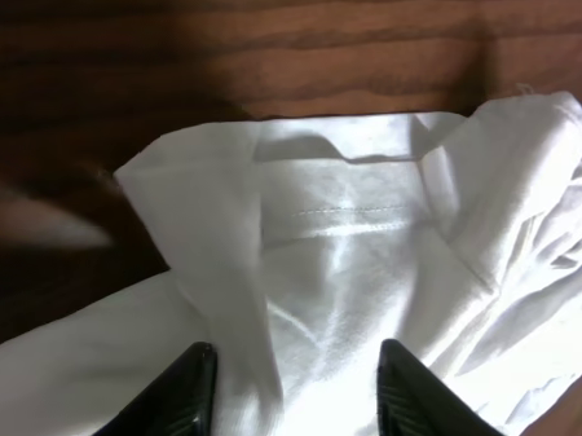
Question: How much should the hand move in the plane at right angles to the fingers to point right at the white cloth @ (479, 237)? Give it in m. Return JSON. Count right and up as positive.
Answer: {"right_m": 0.063, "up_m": 0.005}

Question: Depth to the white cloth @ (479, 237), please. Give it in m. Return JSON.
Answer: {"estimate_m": 0.136}

